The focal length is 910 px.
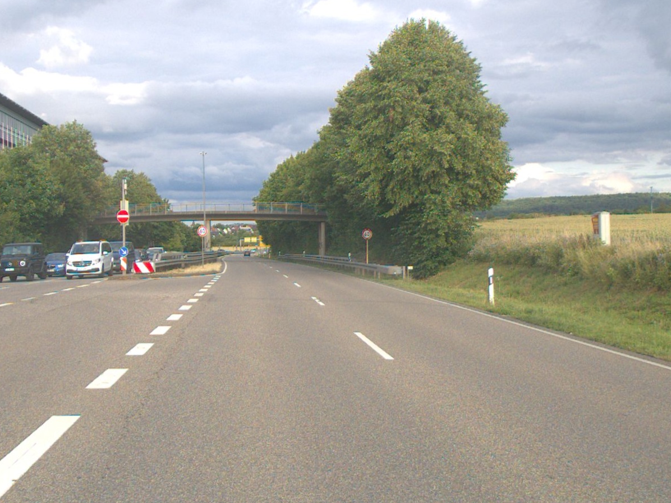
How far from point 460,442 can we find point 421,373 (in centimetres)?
396

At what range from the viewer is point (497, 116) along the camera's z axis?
163 feet

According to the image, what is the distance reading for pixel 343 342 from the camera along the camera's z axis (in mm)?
14836

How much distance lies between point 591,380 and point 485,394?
1893 mm

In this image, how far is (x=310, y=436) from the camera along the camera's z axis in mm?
7303

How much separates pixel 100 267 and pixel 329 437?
4093 centimetres

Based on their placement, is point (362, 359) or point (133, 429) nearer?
point (133, 429)

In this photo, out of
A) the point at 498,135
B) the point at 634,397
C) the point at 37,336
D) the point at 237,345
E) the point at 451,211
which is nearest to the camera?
the point at 634,397

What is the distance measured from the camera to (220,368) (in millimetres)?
11376

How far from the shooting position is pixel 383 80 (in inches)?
1926

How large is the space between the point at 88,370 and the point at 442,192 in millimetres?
36945

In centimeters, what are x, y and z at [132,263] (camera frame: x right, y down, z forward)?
(-1030, 61, 4541)

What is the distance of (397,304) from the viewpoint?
2546 centimetres

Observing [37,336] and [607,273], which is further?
[607,273]

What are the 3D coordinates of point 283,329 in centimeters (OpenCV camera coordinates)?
(-98, 140, 1699)

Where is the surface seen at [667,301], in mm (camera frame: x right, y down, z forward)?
(7943, 1142, 22330)

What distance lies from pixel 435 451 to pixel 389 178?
137 ft

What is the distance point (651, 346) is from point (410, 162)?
106ft

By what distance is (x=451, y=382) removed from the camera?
35.0 ft

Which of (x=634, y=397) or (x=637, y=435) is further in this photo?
(x=634, y=397)

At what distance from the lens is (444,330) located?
57.3ft

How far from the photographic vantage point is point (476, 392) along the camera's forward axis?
32.5 ft

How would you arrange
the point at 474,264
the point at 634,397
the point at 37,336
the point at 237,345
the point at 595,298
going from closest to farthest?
the point at 634,397, the point at 237,345, the point at 37,336, the point at 595,298, the point at 474,264
